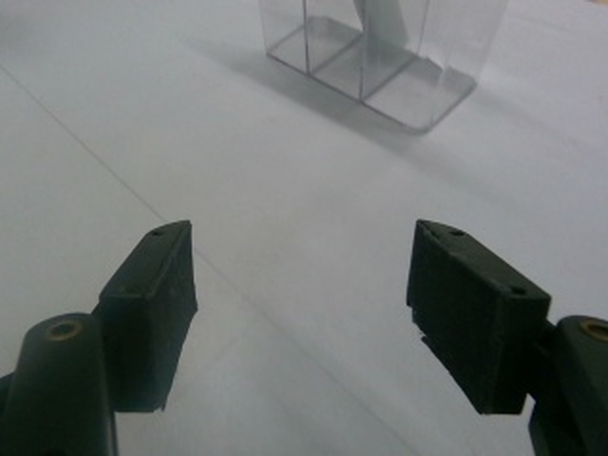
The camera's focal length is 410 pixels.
How far back from the lens is the box @ (380, 48) (cm)? Round it.
approximately 21 centimetres

What distance is there between point (257, 234) and the box @ (380, 48) (cm)? Round it.
approximately 11 centimetres

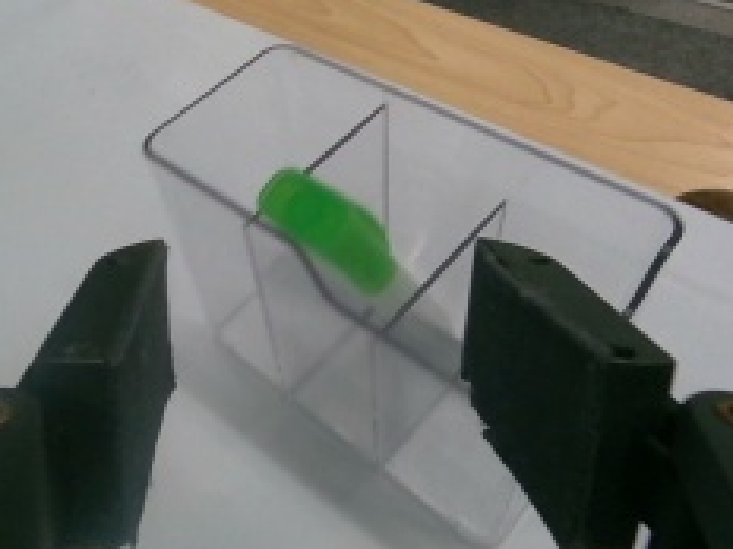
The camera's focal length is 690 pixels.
How far back from the lens is point (459, 171) (cm)? Round it.
approximately 20 centimetres

What distance is there between point (642, 503) and point (434, 156) (cm)? Round it.
approximately 14 centimetres

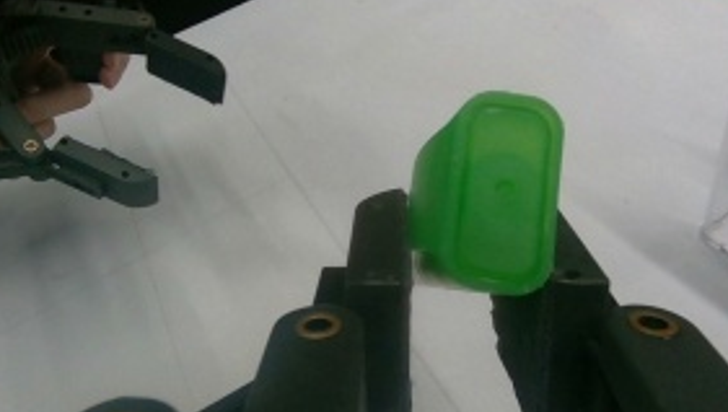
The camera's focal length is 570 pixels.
How far back from the lens is the small green-capped bottle @ (488, 198) (cm)? Round it.
approximately 7 centimetres

What distance is there between the small green-capped bottle @ (488, 198) and point (674, 22) (cm)? Round it.
approximately 34 centimetres

